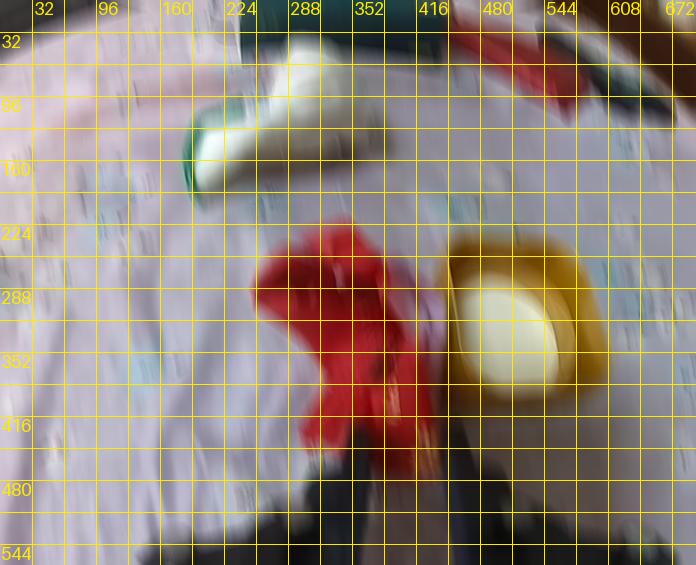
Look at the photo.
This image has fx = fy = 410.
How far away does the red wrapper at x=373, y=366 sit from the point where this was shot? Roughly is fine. 5 in
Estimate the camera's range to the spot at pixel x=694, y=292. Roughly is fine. 7 in
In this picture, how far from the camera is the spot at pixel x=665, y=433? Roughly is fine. 5 in
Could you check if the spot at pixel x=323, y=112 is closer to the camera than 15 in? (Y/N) Y
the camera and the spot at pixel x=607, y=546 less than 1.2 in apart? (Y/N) N
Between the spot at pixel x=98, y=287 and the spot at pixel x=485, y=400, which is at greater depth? the spot at pixel x=98, y=287
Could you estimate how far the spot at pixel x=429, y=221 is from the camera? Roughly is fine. 7 in
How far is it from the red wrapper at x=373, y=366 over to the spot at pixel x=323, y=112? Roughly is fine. 5 in
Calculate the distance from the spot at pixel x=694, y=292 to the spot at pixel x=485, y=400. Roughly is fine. 7 in
